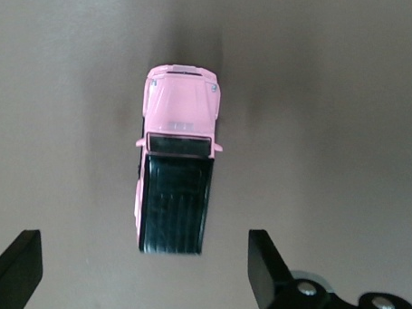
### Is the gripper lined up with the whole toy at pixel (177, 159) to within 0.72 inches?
no

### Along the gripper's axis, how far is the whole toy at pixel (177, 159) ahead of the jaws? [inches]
around 2.1 inches

